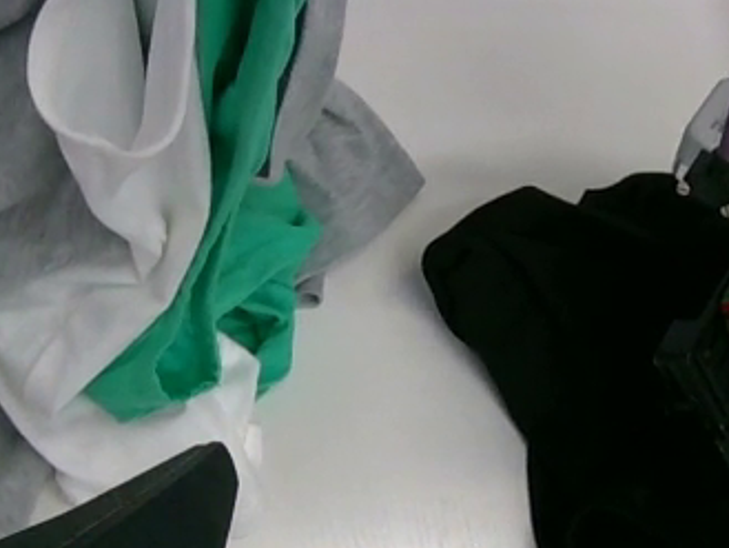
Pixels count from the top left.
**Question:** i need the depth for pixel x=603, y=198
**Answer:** 44.7 centimetres

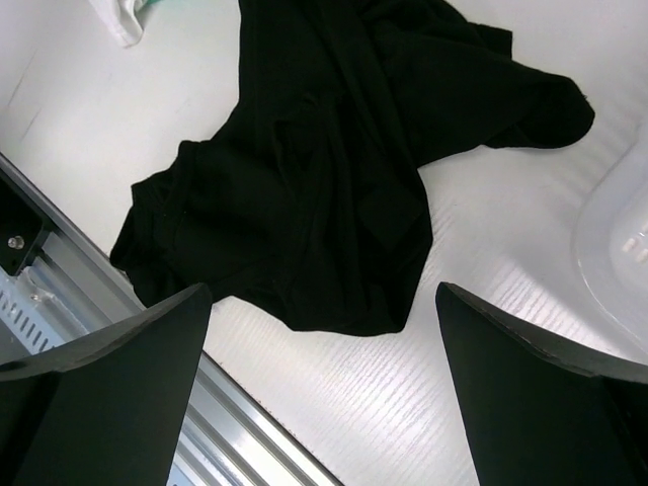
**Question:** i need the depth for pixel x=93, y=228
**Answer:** 36.8 centimetres

